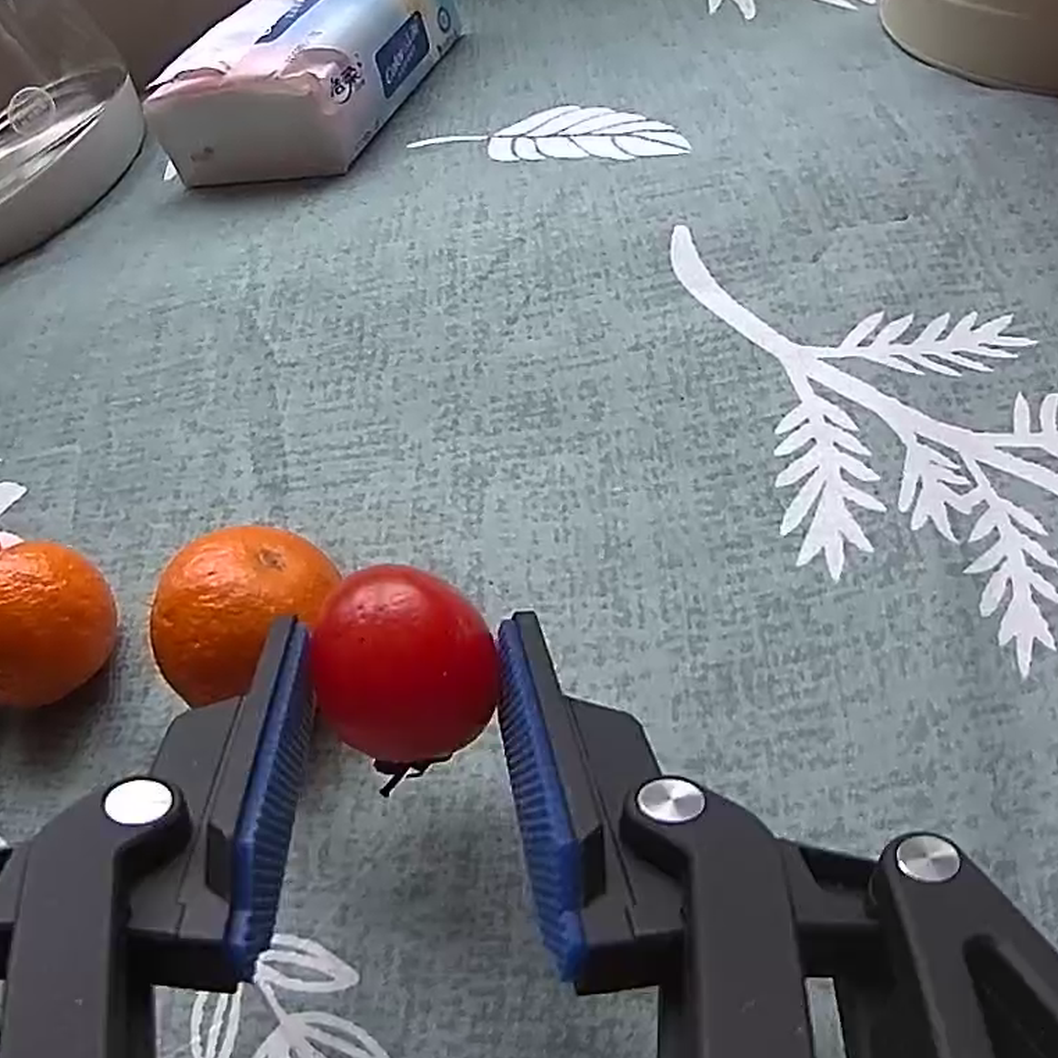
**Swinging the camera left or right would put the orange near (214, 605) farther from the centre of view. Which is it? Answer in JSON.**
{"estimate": "right"}

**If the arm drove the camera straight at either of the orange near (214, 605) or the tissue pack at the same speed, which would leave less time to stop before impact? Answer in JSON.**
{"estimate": "the orange"}

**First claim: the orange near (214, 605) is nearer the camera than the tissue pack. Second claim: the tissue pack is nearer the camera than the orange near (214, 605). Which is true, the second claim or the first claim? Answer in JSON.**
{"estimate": "the first claim"}

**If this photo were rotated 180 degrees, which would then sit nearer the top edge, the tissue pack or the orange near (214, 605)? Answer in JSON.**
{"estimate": "the orange"}

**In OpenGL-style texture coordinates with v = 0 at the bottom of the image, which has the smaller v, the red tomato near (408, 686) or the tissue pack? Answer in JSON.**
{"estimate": "the red tomato"}

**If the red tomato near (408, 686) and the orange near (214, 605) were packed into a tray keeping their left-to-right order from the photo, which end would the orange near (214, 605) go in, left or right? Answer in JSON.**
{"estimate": "left"}

